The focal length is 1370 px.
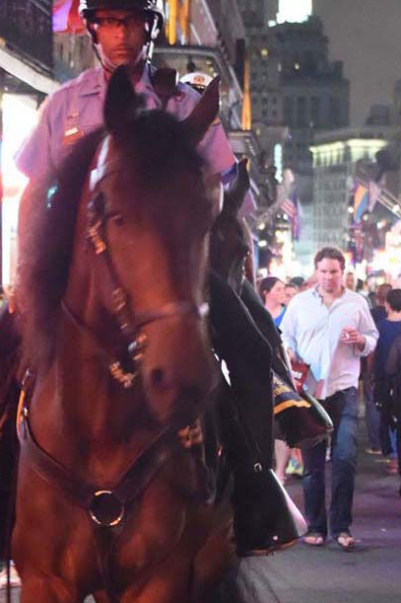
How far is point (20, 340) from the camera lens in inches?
182

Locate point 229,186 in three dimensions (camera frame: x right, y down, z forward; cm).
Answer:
(11, -44, 533)

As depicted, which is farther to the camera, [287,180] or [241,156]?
[287,180]

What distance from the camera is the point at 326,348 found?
10.9 meters

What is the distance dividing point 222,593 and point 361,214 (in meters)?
57.4

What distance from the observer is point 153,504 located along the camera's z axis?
417 centimetres

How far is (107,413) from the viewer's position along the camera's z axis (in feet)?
13.4

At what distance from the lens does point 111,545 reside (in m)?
4.15

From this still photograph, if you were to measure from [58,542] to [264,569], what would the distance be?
593cm

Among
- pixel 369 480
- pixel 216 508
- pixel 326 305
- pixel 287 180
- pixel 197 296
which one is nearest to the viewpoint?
pixel 197 296

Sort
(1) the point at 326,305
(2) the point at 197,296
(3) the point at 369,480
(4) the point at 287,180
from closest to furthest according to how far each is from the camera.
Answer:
1. (2) the point at 197,296
2. (1) the point at 326,305
3. (3) the point at 369,480
4. (4) the point at 287,180

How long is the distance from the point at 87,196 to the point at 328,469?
46.0ft

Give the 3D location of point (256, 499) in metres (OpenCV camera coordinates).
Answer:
(0.21, 0.74, 5.12)

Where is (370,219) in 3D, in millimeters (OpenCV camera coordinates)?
(9887, -4738, 80438)

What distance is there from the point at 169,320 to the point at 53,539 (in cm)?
102

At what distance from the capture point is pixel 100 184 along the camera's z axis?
393 centimetres

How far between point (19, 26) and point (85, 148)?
18.7 meters

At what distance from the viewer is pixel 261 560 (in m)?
10.2

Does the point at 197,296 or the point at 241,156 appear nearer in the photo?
the point at 197,296

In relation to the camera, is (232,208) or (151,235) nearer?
(151,235)

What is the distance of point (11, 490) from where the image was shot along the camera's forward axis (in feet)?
15.4

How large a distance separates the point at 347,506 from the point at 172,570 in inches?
279

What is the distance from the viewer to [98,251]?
3924 millimetres
